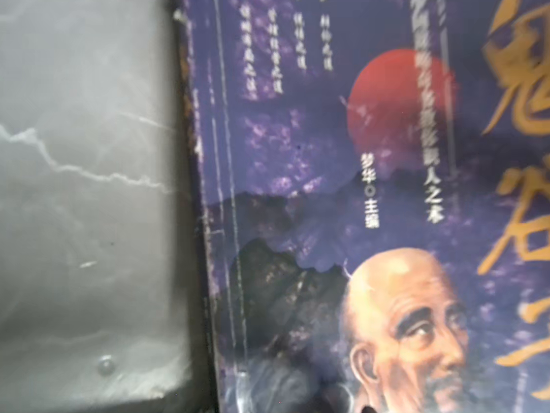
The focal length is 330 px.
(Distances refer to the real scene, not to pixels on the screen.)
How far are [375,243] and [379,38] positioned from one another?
5.8cm

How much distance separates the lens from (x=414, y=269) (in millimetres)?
100

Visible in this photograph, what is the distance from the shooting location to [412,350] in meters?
0.097

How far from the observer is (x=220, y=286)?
0.089 metres

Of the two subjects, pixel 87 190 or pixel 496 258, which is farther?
pixel 496 258

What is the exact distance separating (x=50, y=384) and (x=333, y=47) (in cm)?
10.6

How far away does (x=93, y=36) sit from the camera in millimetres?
81

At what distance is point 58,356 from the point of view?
68 mm

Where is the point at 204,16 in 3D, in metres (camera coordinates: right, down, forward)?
(-0.019, -0.048, 0.096)

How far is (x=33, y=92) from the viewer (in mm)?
71

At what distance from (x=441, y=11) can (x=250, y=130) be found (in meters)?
0.070

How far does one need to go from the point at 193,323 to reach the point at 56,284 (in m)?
0.036

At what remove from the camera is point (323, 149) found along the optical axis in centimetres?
9.9

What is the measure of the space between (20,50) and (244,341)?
0.078 metres

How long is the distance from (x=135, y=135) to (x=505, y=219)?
0.113m

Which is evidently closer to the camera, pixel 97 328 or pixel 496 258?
pixel 97 328

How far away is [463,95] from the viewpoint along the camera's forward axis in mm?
105

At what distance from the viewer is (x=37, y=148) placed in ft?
0.231

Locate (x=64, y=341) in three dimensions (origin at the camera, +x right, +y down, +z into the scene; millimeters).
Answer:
(-45, 27, 69)

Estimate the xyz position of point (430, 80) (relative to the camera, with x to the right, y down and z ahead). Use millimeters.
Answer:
(49, -36, 105)
